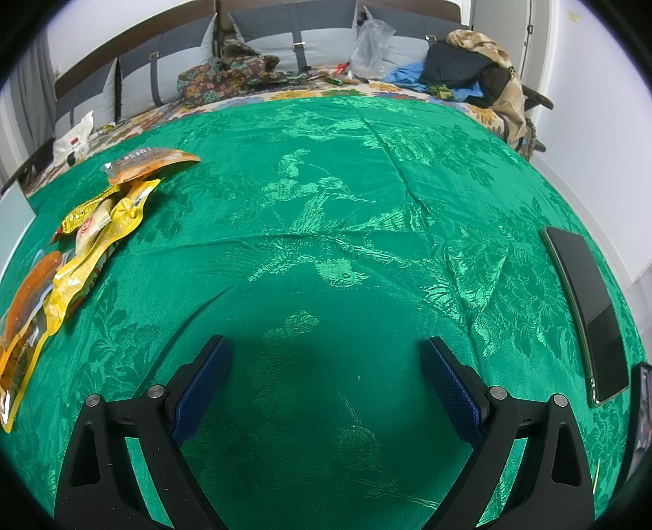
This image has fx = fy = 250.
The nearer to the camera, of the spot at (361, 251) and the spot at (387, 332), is the spot at (387, 332).
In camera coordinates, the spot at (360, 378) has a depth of 0.106 meters.
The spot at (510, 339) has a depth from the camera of 0.110 meters.
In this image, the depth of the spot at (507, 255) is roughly 0.147 meters.
